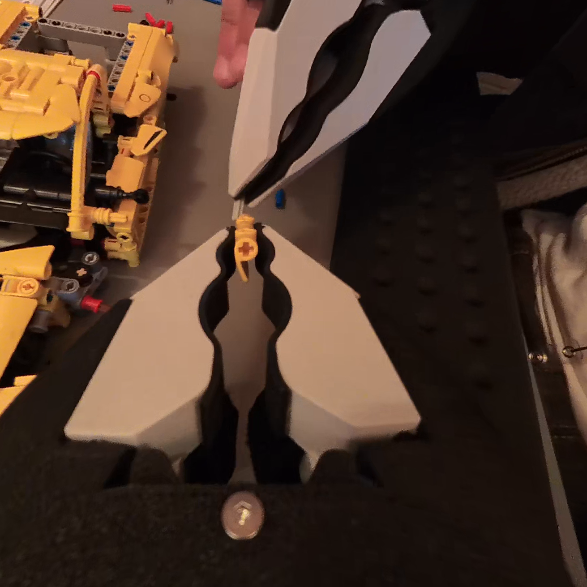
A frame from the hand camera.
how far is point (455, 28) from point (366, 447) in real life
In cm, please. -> 17.2 cm.
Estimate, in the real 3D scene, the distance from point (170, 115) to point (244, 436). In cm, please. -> 22.3 cm.
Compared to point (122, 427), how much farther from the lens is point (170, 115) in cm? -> 18.4 cm.
